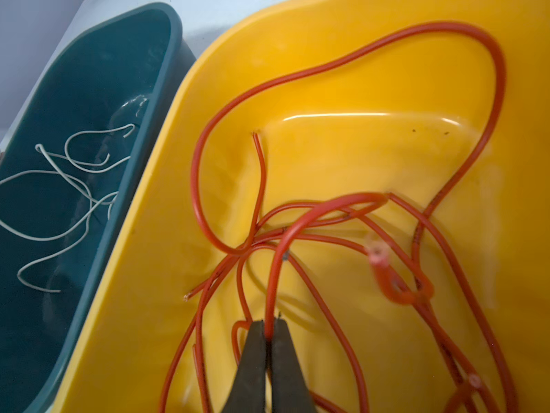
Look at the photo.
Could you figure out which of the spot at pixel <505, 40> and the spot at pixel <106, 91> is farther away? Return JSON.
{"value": "spot at pixel <106, 91>"}

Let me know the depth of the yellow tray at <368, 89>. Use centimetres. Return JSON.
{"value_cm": 12.7}

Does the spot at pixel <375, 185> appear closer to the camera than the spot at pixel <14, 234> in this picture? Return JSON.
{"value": true}

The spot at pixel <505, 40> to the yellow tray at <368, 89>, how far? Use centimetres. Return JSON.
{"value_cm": 5.3}

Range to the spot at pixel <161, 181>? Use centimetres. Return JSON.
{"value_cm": 11.0}

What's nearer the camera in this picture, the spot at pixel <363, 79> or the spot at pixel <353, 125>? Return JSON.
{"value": "spot at pixel <363, 79>"}

